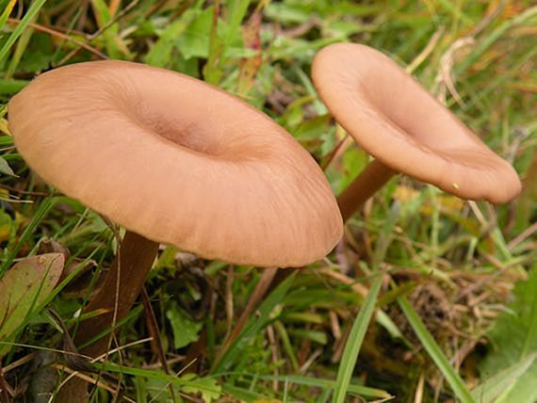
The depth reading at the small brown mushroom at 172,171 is 15.0 centimetres.
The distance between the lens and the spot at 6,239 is 19.2 centimetres.
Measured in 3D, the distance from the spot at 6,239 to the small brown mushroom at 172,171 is 5.6 centimetres.
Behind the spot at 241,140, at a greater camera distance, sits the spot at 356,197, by 4.3 centimetres.
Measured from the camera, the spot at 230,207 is 15.1 centimetres away.
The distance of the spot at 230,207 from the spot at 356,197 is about 6.6 centimetres.
